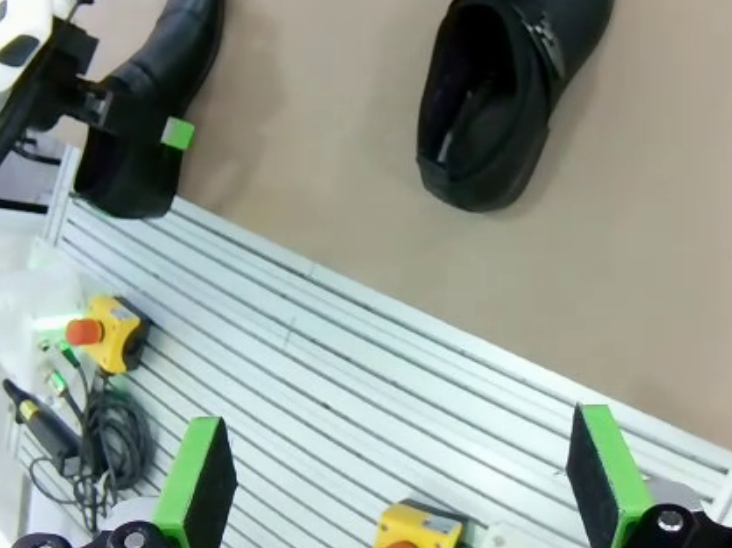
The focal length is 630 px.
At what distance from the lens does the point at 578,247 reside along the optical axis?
1.399ft

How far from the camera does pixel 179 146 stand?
55.8 cm

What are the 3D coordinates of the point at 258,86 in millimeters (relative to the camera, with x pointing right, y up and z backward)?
(-101, 173, -570)

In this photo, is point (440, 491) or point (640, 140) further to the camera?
point (440, 491)

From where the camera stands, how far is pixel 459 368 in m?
0.611

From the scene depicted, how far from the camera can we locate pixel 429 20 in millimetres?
483

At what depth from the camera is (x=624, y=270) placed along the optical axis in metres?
0.410

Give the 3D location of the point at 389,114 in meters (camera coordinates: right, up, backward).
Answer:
(0.019, 0.128, -0.501)

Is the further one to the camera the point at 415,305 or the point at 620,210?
the point at 415,305

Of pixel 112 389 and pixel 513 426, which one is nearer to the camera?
pixel 513 426

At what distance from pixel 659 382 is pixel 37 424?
2.994 ft

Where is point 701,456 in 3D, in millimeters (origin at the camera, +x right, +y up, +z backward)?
(294, -164, -495)

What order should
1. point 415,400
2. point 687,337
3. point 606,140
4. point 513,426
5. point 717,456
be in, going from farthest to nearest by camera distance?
point 415,400 → point 513,426 → point 717,456 → point 606,140 → point 687,337

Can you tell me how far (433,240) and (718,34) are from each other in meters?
0.262

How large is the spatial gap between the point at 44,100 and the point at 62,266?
544 mm

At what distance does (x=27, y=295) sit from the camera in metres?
0.808

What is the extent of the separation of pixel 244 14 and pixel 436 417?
17.34 inches

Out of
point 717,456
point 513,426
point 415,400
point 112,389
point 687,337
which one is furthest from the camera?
point 112,389

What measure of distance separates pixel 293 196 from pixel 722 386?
37.3 cm

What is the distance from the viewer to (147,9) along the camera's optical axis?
65.6 cm

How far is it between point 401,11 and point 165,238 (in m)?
0.470

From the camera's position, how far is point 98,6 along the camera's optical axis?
0.705 metres

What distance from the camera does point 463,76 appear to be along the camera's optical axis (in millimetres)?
403
